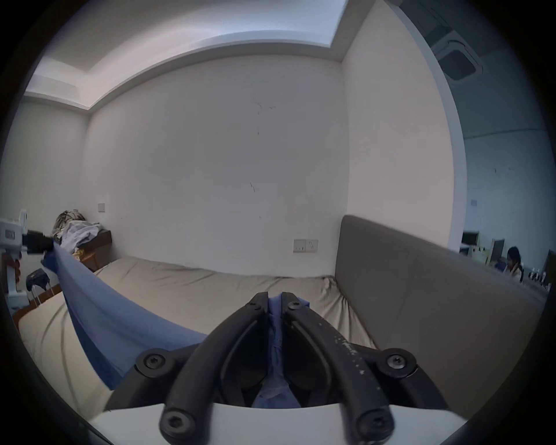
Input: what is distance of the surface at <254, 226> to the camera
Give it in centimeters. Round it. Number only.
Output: 115
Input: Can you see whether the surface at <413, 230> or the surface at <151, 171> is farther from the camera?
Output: surface at <151, 171>
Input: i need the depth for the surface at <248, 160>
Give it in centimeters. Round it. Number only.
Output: 108
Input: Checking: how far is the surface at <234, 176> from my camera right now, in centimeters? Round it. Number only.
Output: 109
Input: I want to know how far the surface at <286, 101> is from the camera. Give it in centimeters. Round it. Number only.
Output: 100
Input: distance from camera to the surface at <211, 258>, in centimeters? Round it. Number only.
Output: 119
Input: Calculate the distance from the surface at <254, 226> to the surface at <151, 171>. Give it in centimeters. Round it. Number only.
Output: 101
